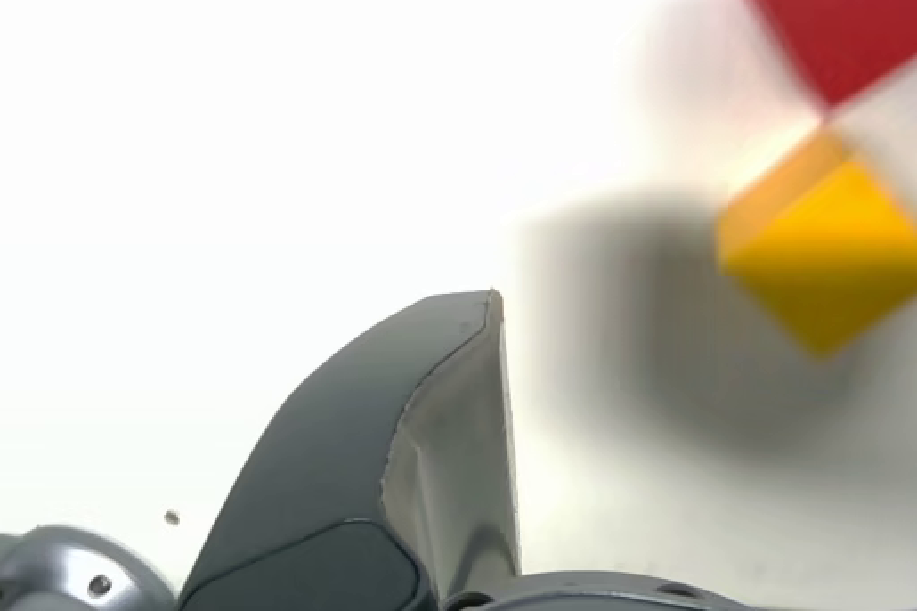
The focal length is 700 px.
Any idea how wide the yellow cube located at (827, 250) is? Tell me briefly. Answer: Around 5.1 centimeters across.
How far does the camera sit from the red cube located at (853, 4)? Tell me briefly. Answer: Depth: 14.4 centimeters.
